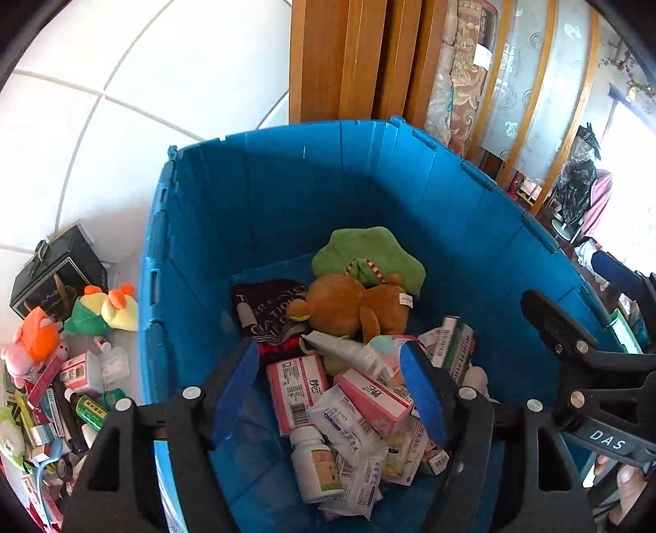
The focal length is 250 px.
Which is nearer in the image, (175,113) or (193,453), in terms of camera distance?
(193,453)

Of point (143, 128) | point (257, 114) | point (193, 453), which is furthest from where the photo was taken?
point (257, 114)

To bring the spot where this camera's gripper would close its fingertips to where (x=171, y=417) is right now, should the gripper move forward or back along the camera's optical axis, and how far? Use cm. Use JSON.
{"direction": "back", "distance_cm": 7.3}

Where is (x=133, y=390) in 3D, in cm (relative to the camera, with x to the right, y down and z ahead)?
(-33.1, 19.7, 30.1)

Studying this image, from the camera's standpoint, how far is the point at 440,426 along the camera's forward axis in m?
0.065

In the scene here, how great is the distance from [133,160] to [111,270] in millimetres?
260

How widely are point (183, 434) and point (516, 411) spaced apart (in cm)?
10.7

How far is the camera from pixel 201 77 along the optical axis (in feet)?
1.169

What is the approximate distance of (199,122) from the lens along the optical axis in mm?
427

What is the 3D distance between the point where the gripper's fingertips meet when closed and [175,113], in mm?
549

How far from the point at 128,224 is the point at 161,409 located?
1.990ft

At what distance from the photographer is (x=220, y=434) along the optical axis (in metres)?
0.063

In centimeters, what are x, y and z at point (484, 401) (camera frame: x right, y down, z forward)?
(5.3, 4.3, 6.5)

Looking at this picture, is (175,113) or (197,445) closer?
(197,445)

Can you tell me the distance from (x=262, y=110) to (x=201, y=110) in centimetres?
14.4

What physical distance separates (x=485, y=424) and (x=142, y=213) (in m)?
0.673

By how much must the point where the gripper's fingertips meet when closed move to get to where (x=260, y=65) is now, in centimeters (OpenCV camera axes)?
(-14.5, -49.3, 26.7)

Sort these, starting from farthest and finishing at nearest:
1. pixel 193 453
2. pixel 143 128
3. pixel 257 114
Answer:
pixel 257 114, pixel 143 128, pixel 193 453

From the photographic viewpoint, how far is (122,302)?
1.123 feet

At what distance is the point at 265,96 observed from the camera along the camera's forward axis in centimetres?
45.6

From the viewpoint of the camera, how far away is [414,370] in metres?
0.094

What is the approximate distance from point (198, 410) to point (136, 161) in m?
0.569

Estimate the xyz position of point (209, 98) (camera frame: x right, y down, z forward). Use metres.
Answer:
(-0.253, -0.380, 0.400)

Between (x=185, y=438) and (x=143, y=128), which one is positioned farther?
(x=143, y=128)

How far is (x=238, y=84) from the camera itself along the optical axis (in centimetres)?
41.0

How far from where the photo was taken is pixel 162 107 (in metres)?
0.350
